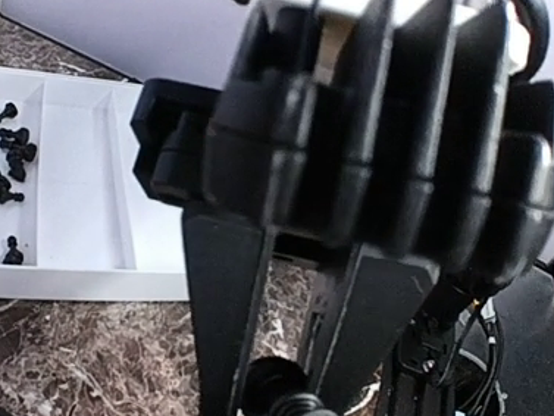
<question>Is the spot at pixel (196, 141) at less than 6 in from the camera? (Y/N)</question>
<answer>Y.</answer>
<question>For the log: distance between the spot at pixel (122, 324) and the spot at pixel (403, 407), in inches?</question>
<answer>Approx. 10.3 in.</answer>
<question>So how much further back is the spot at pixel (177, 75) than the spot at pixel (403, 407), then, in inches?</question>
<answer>Approx. 10.3 in.</answer>
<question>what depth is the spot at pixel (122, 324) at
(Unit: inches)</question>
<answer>Approx. 15.2 in.</answer>
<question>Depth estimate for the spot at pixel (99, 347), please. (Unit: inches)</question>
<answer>Approx. 14.3 in.</answer>
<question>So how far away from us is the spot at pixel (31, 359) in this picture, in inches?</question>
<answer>Approx. 13.0 in.</answer>
